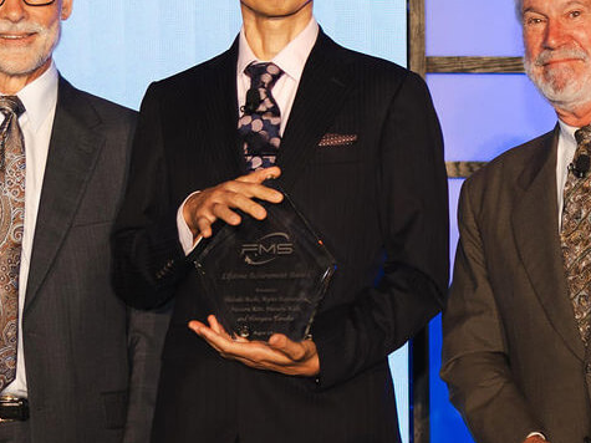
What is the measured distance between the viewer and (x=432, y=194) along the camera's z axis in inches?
91.0

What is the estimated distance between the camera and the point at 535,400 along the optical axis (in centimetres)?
254

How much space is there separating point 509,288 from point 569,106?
0.44 meters

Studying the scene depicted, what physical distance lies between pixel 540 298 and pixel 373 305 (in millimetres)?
498

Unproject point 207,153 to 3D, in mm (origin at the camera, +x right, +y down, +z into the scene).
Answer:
(-188, -144, 2365)

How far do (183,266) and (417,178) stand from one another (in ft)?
1.68

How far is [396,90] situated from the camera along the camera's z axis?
7.73ft

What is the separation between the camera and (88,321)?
8.30ft

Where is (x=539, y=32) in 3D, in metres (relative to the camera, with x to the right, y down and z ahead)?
(0.57, -0.44, 2.67)

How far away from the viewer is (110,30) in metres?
4.26

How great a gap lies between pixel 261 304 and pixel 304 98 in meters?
0.46

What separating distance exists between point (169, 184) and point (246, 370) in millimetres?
455

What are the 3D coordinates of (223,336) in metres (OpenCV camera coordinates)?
(-0.14, 0.22, 2.13)

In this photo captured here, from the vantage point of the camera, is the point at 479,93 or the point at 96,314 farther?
the point at 479,93

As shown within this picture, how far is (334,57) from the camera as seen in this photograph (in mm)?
2404

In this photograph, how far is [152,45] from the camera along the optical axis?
168 inches

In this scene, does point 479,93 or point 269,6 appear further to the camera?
point 479,93

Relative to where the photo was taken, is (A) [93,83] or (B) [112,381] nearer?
(B) [112,381]

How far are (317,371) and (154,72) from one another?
7.77 ft

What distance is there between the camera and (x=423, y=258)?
2.28 metres

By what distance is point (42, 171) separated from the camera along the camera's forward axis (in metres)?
2.62
